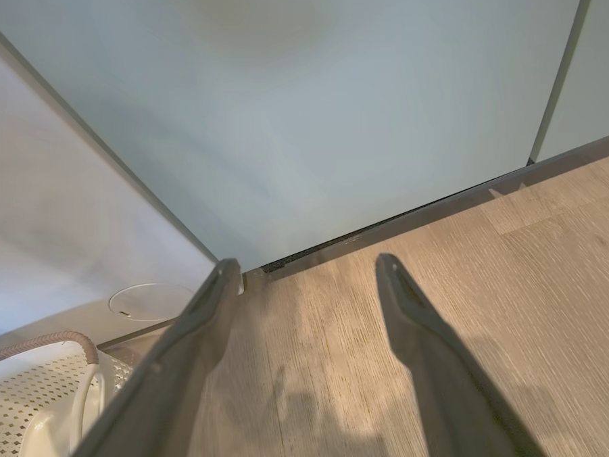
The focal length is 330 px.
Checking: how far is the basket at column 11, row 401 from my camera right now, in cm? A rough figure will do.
47 centimeters.
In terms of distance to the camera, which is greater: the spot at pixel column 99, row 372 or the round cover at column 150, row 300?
The round cover at column 150, row 300.
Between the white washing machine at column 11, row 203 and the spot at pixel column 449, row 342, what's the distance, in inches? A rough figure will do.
14 inches.
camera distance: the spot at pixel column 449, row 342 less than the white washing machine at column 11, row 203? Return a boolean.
True
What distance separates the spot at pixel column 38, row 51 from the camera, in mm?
200 millimeters.
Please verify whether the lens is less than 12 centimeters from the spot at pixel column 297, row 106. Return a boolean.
False
